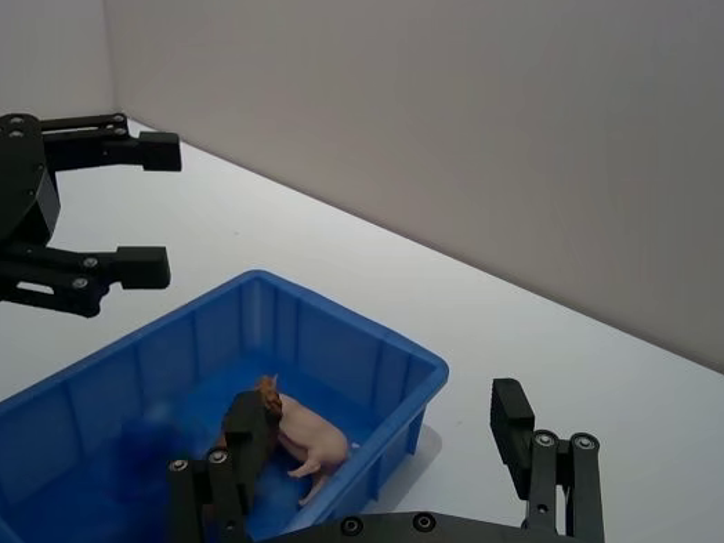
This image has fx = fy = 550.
[request] Which is the more faraway one, pixel 362,290 or pixel 409,430? Return JSON.
[reply] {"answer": "pixel 362,290"}
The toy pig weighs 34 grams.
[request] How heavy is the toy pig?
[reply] The toy pig weighs 34 grams.
[request] distance camera pixel 405,485
Answer in millimeters. Return JSON.
[reply] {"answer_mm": 363}
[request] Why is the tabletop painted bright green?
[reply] The tabletop isn't green; it's white.
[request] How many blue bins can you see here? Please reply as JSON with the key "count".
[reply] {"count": 1}
[request] Is pixel 575,286 more in the foreground than the pale pink pig located at 312,442? Return JSON.
[reply] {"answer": false}
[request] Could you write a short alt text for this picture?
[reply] Black robot grippers around a plastic bin holding toy animals, on a table beside a plain wall.
